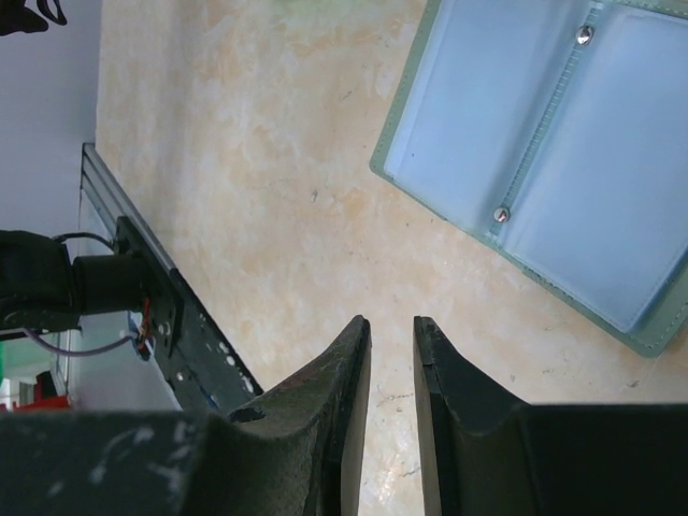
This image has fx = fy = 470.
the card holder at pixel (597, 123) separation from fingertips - 10.4 cm
